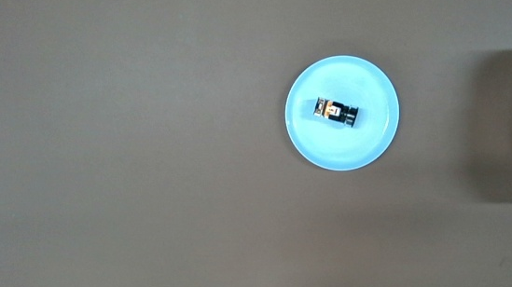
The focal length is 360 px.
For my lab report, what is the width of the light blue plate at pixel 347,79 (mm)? ~185mm
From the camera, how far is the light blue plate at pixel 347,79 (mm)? ~591mm
